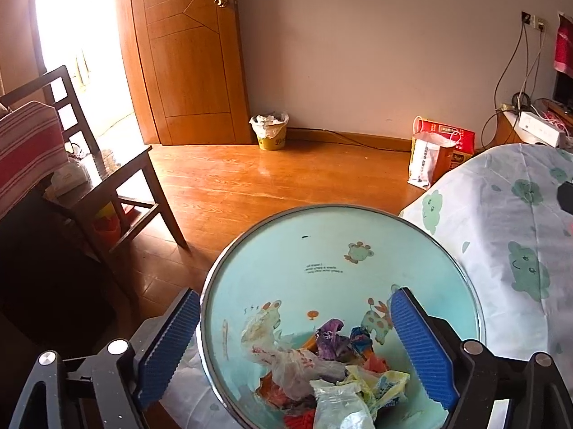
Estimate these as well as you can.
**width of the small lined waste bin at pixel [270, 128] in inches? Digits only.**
7.4

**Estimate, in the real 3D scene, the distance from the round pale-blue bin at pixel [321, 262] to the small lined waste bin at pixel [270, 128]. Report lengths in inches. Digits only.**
56.8

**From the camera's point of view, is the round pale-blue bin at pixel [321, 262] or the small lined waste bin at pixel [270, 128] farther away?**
small lined waste bin

